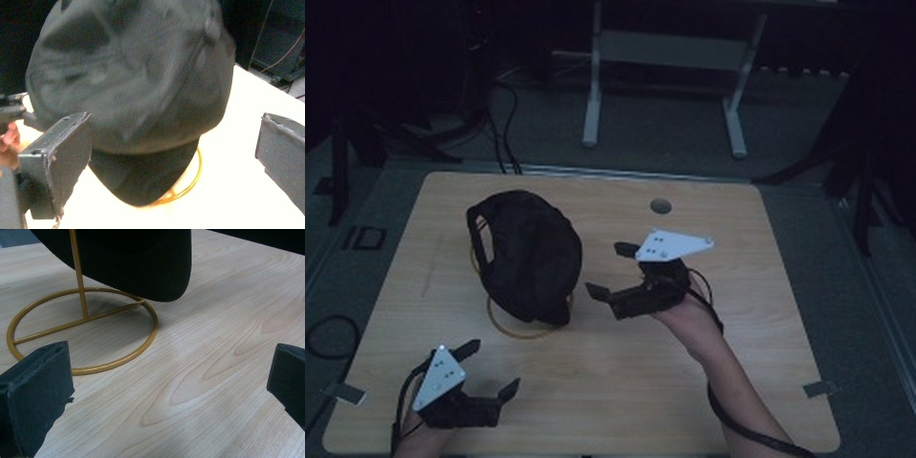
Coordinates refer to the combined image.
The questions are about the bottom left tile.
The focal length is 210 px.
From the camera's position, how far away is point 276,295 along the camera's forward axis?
312mm

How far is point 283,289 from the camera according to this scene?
0.33 meters

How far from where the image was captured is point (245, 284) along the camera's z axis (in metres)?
0.34

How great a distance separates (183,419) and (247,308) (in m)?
0.19

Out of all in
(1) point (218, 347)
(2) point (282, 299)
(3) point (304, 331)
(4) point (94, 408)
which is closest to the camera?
(4) point (94, 408)

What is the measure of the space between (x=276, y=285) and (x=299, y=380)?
32.1 cm

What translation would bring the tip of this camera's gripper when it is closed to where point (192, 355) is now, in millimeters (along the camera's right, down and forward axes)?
(30, 4, 87)

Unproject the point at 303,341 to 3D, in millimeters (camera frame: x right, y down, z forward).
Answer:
(165, -2, 225)

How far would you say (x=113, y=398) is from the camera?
15.9cm

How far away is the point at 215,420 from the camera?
0.15m

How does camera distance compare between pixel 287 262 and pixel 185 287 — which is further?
pixel 287 262

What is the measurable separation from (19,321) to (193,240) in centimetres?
46.2

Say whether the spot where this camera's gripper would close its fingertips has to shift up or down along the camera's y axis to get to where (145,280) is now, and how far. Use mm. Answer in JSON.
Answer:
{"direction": "up", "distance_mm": 64}

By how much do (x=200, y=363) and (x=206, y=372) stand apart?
11mm

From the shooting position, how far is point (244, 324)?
247 millimetres

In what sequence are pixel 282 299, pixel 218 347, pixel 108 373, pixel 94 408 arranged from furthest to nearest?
pixel 282 299 > pixel 218 347 > pixel 108 373 > pixel 94 408

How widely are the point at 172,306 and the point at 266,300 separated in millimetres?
142

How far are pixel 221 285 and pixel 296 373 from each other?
27.8 cm

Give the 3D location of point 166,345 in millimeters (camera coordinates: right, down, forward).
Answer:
(14, 1, 211)

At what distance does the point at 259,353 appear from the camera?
0.21 m

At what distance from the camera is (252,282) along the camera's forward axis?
1.126 ft

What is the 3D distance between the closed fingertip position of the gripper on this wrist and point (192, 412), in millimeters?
62

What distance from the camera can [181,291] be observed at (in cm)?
19.9

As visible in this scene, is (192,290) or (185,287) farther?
(192,290)

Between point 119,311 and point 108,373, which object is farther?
point 119,311

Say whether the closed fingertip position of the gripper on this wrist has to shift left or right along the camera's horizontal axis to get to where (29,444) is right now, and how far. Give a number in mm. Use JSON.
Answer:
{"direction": "left", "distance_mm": 46}

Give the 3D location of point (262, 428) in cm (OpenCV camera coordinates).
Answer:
(7.7, 6.0, 14.5)
